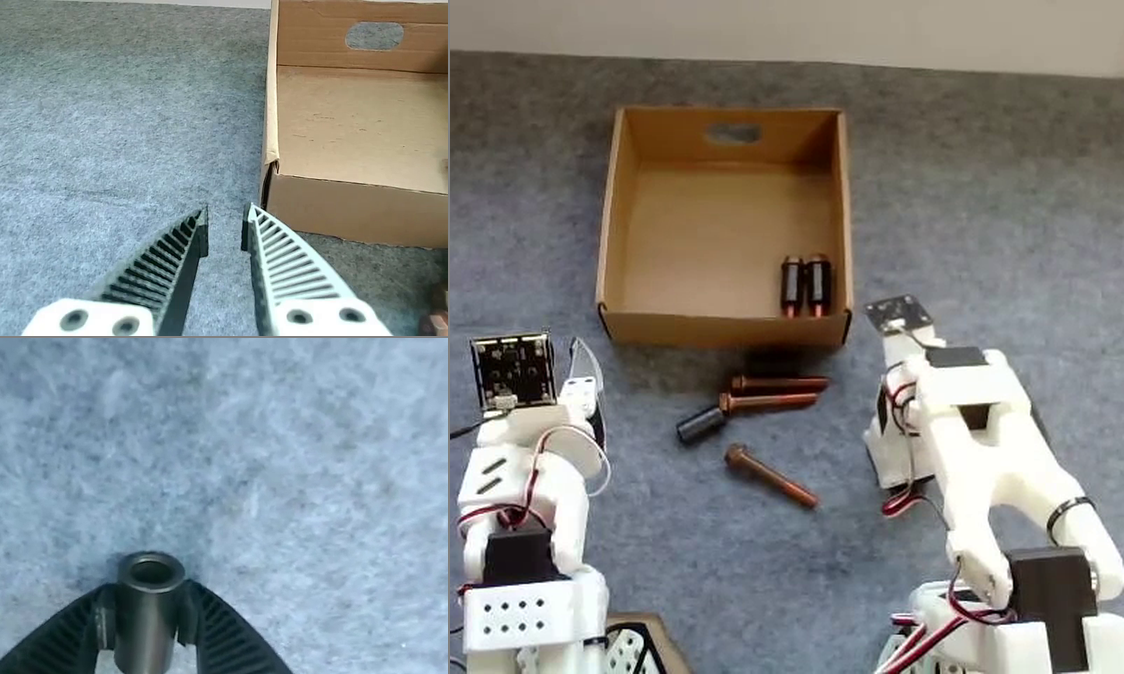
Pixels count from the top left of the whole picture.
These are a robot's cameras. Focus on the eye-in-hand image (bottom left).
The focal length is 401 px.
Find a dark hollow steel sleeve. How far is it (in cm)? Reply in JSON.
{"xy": [145, 643], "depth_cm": 11.3}
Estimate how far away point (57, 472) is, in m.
0.107
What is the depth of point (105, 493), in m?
0.109
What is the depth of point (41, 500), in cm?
11.1
